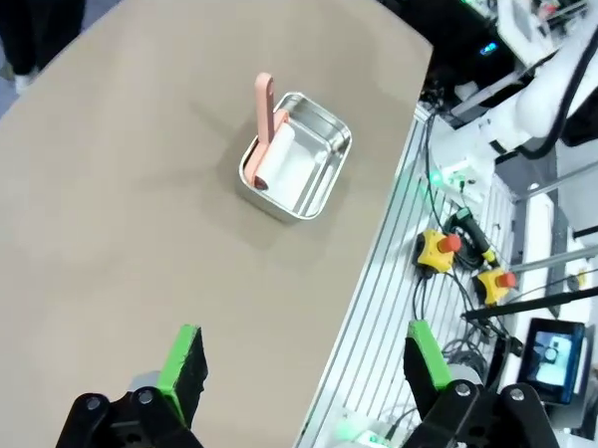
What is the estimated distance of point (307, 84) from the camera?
0.61 meters

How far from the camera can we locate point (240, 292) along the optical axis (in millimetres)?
470

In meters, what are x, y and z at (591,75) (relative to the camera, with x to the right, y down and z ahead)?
(0.556, -0.288, 0.485)

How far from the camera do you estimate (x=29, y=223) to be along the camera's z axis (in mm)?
371

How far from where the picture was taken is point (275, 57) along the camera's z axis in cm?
60.1

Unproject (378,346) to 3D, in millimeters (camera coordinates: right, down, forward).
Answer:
(162, 251, 699)

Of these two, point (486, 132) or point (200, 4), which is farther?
point (486, 132)

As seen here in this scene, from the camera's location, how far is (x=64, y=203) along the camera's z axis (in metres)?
0.40

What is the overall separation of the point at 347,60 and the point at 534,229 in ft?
2.69

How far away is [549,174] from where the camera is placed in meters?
2.45

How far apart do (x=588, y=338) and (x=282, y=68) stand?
1.05 metres

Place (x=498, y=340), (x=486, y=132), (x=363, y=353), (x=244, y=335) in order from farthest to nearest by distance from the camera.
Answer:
1. (x=498, y=340)
2. (x=486, y=132)
3. (x=363, y=353)
4. (x=244, y=335)

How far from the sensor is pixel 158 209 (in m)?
0.45

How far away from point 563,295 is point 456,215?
0.37 meters

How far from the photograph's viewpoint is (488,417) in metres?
0.09

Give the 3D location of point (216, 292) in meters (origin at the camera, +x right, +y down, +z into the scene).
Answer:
(-0.107, 0.088, 0.457)

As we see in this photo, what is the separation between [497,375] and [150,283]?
84.9 cm

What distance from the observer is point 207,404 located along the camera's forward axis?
16.16 inches

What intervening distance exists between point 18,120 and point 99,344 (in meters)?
0.33

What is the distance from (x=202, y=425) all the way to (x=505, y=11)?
2.26 metres

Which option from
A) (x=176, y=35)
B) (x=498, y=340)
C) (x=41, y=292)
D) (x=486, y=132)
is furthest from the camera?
(x=498, y=340)

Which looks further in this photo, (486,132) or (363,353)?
(486,132)

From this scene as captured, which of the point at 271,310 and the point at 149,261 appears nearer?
the point at 149,261
